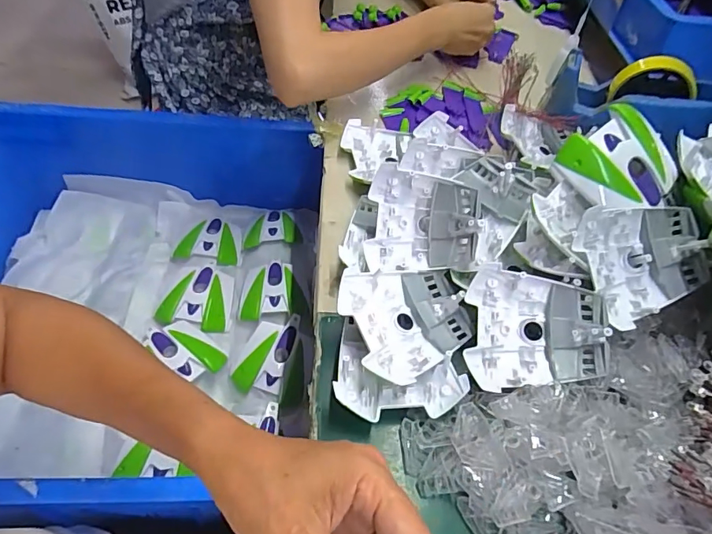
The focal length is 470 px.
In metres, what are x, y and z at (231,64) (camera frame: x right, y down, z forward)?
(-0.190, -0.308, 0.712)

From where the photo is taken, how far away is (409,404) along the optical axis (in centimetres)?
36.1

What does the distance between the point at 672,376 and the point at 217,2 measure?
0.670 metres

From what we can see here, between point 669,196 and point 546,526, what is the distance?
0.960ft

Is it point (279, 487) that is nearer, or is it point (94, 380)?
point (279, 487)

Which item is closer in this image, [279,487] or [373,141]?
[279,487]

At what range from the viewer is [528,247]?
428mm

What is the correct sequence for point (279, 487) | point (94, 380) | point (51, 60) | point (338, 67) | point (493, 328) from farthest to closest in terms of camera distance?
point (51, 60) → point (338, 67) → point (493, 328) → point (94, 380) → point (279, 487)

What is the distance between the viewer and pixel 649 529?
28.9cm

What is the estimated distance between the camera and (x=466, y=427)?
1.158 ft

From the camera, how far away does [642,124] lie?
41.0 cm

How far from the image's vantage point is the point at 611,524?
1.008 feet

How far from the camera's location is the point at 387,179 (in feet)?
1.446

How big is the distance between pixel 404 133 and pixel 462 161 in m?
0.118

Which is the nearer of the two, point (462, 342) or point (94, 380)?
point (94, 380)

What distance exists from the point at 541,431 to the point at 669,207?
0.230 m

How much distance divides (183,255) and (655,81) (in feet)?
2.140

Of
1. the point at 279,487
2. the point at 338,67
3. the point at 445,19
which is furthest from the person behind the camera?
the point at 445,19

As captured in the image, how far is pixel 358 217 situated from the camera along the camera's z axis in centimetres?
48.1

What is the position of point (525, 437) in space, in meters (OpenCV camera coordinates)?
(0.121, 0.121, 0.332)

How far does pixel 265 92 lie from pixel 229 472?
645 mm

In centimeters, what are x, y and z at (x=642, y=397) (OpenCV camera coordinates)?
(22.4, 10.2, 36.4)

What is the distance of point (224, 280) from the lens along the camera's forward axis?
64.9 centimetres
